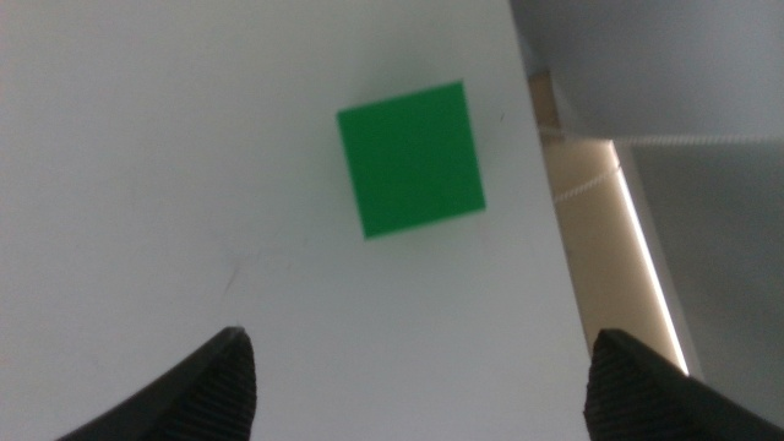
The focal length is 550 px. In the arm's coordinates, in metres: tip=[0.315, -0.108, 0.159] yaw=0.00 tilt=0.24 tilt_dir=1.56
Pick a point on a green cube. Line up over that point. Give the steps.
Green cube: at (407, 132)
Going straight down, the gripper lands at: (405, 249)
Offset right in the image ~ -0.001 m
Offset up in the image ~ 0.053 m
Image right, in the arm's axes = (cos(yaw), sin(yaw)) = (cos(0.00), sin(0.00)) = (1.000, 0.000)
Image up, in the arm's axes = (-sin(yaw), cos(yaw)) = (0.000, 1.000)
Move = offset right * image right + offset up * image up = -0.001 * (1.000, 0.000) + 0.053 * (0.000, 1.000) = (-0.001, 0.053) m
Goal = tip + move = (0.315, -0.108) + (-0.001, 0.053) = (0.314, -0.055) m
Length of the move = sqrt((-0.001)**2 + 0.053**2) = 0.053 m
Already lined up (within 0.02 m)? 0.053 >= 0.02, so no
